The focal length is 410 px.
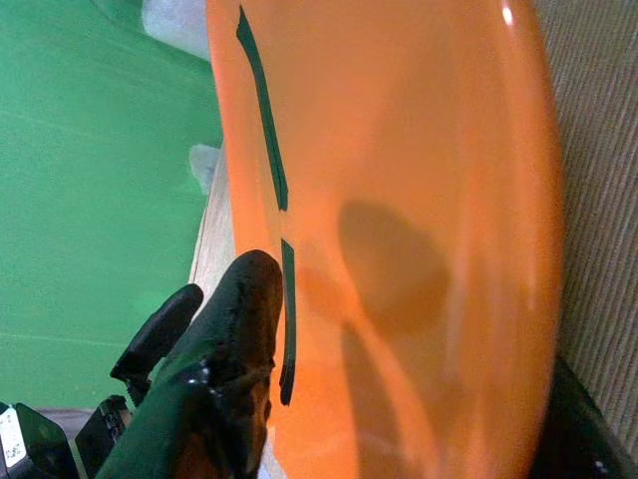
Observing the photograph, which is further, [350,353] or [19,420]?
[19,420]

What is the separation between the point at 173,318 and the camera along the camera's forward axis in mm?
246

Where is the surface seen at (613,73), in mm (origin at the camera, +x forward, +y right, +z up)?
(89, 65, 36)

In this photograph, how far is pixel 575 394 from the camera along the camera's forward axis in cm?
6.5

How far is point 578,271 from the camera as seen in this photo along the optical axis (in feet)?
0.277

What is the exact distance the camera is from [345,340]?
11.0cm

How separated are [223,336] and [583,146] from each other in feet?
0.284

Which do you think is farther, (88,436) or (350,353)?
(88,436)

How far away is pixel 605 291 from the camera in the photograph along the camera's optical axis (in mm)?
80

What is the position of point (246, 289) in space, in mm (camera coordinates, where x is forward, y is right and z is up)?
(79, -14, -11)

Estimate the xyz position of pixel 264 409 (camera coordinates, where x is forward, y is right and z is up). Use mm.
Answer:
(65, -9, -28)

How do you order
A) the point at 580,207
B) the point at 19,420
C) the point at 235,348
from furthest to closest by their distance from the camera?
the point at 19,420 → the point at 580,207 → the point at 235,348

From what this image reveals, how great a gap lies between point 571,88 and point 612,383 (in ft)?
0.217

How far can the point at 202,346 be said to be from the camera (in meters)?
0.066

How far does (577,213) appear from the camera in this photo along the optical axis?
8.7cm

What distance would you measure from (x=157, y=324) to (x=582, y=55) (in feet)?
0.779

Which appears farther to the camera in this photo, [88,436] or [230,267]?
[88,436]

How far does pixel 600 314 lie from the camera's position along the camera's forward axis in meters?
0.081

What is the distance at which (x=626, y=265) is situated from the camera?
0.078m

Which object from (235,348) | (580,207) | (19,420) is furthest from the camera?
(19,420)
